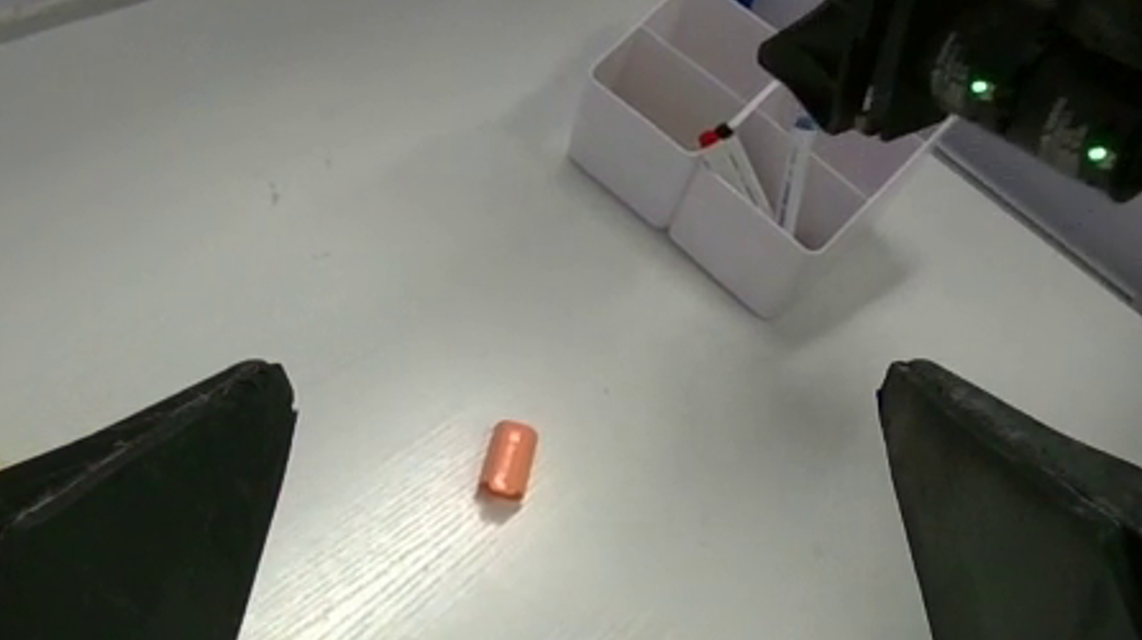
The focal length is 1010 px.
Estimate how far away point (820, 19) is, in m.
0.481
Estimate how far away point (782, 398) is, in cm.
60.1
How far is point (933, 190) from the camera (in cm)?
77.7
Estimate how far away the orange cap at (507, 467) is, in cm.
53.2
